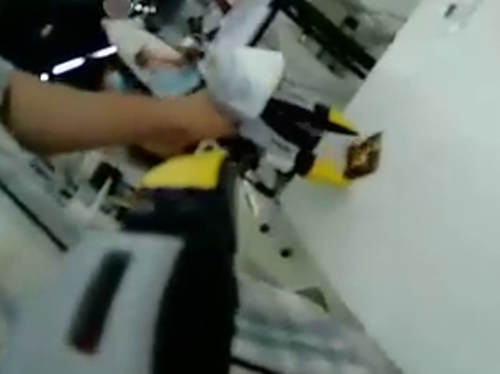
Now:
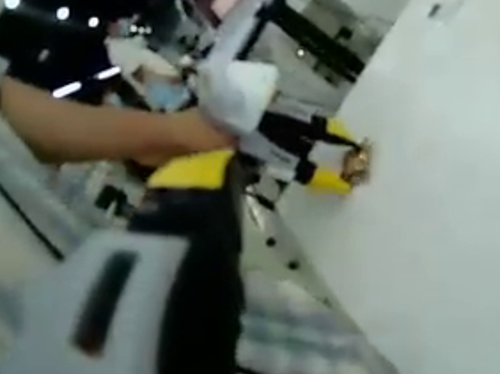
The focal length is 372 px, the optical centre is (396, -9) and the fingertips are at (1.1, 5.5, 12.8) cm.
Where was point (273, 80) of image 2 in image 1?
[279, 69]
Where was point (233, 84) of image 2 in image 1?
[240, 70]
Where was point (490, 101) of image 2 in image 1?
out of view
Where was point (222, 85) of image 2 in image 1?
[229, 71]
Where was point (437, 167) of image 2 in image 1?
[446, 168]
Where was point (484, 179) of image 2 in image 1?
[495, 183]
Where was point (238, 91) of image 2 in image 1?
[244, 77]
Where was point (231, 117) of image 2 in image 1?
[235, 102]
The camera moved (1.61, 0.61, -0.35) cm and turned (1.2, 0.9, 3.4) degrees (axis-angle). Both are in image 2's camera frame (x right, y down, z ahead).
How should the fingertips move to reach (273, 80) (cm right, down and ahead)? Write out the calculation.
Same point in image 1: (279, 69)
Lens distortion: too large to triangulate
Depth ≈ 34.5 cm
Right of the camera ≈ -12.1 cm
Down from the camera ≈ 8.8 cm
From the fingertips = (right, down, depth) - fingertips = (-12.1, 8.8, 34.5) - (1.1, 5.5, 12.8) = (-13.2, 3.3, 21.7) cm
Between the fingers? no
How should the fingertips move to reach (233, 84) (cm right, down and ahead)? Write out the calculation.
Same point in image 1: (240, 70)
Lens distortion: too large to triangulate
Depth ≈ 31.4 cm
Right of the camera ≈ -15.2 cm
Down from the camera ≈ 8.6 cm
From the fingertips = (right, down, depth) - fingertips = (-15.2, 8.6, 31.4) - (1.1, 5.5, 12.8) = (-16.3, 3.1, 18.6) cm
Between the fingers? no
